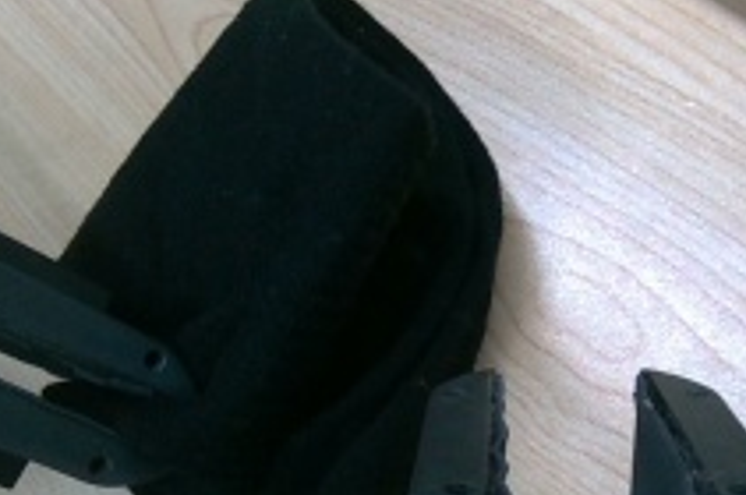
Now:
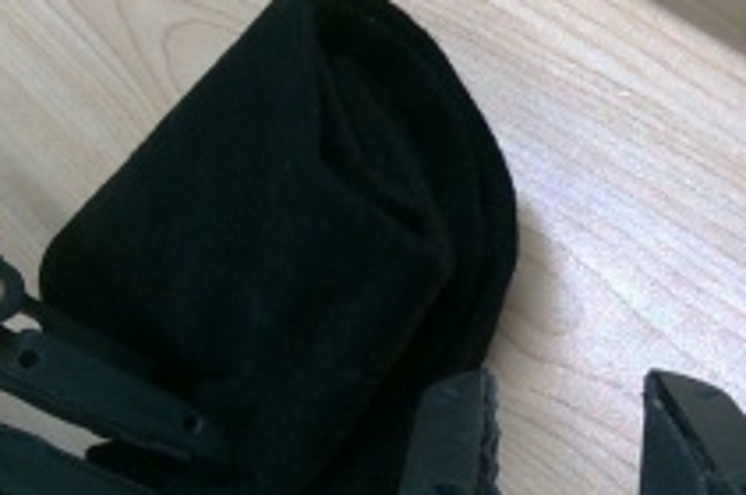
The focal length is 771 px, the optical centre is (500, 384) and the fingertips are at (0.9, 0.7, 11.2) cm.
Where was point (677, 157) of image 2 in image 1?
out of view
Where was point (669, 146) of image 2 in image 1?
[741, 164]
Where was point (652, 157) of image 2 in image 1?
[721, 175]
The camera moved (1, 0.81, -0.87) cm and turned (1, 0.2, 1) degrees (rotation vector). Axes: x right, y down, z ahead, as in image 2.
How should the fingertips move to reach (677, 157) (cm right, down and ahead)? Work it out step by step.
Match in image 1: out of view, so can't triangulate
Depth by eye: about 15.4 cm
Right of the camera = (x - centre x) * depth / focal length = (677 - 500) * 15.4 / 771 = 3.5 cm
Down from the camera = (y - centre y) * depth / focal length = (157 - 384) * 15.4 / 771 = -4.5 cm
Offset = (right, down, depth) - fingertips = (3.5, -4.5, 15.4) - (0.9, 0.7, 11.2) = (2.6, -5.2, 4.2) cm
If I closed now, would that point be between the fingertips? no
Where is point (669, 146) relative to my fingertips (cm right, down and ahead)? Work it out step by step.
Match in image 1: (741, 164)
Lens distortion: small
Without the rotation = (741, 164) rotated by (-1, -0.2, -1) degrees = (733, 175)
Shift in x = 733 - 669 = 64 px
Pixels from centre = 733 - 500 = 233 px
Depth = (focal length * move right - pixels from centre * move ahead) / shift = (771 * 1 - 233 * (-0.87)) / 64 = (771 - (-202.71)) / 64 = 973.71 / 64 = 15.2 cm
Right of the camera = (x - centre x) * depth / focal length = (669 - 500) * 15.2 / 771 = 3.3 cm
Down from the camera = (y - centre y) * depth / focal length = (146 - 384) * 15.2 / 771 = -4.7 cm
Offset = (right, down, depth) - fingertips = (3.3, -4.7, 15.2) - (0.9, 0.7, 11.2) = (2.4, -5.4, 4.0) cm
If I closed now, would that point be between the fingertips? no
